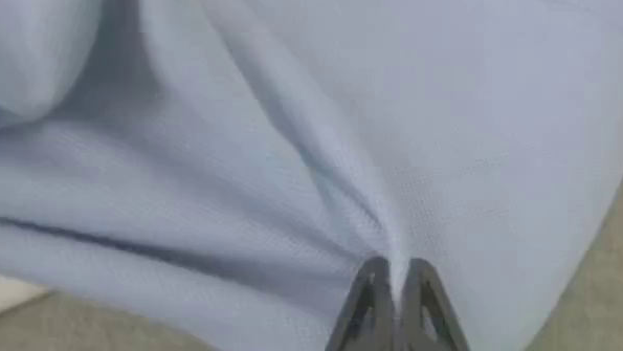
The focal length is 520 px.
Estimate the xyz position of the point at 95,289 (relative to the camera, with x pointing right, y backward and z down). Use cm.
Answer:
(-4.9, -12.6, 2.6)

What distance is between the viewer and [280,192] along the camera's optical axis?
0.124 m

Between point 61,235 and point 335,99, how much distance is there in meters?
0.073

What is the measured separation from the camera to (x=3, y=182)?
5.21 inches

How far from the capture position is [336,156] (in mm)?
122

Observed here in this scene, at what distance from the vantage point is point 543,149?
0.125m

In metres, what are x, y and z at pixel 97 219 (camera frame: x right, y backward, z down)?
(-0.049, -0.129, 0.011)

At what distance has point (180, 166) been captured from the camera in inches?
5.17

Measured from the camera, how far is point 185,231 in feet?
0.412

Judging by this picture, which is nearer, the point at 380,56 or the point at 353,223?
the point at 353,223

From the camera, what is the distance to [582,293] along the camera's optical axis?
0.123 m

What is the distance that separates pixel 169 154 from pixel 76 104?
1.06 inches

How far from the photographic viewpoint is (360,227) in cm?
11.6

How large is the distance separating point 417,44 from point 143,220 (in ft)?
0.269

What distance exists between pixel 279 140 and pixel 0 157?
6.6 cm

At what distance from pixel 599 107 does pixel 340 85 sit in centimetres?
6.8

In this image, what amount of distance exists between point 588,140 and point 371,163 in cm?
5.7

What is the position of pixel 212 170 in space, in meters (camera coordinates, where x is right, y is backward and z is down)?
(-0.023, -0.129, -0.001)

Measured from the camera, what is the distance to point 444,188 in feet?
0.414
